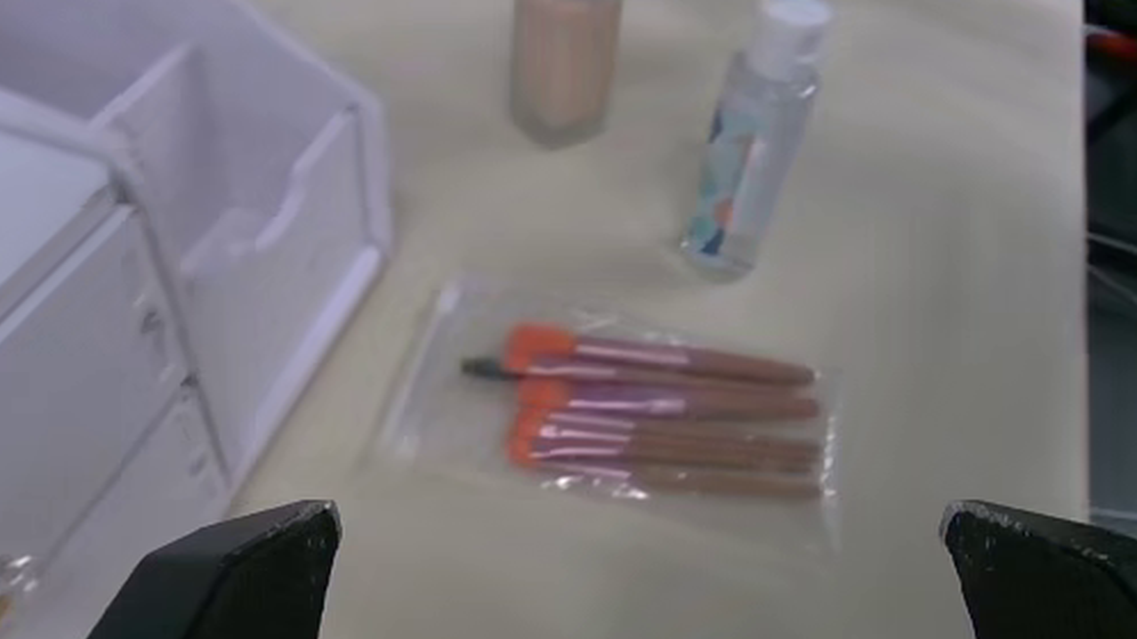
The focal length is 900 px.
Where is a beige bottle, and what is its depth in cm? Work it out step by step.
Location: (567, 5)
Opposite edges: (514, 27), (617, 33)
Size in pixels = sqrt((617 - 514)^2 + (33 - 27)^2) = 103 px
Real size ≈ 4.3 cm
Distance = focal length * real size / size in pixels = 900 * 4.3 / 103 = 37.6 cm
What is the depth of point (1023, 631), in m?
0.084
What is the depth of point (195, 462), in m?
0.234
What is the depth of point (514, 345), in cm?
32.6
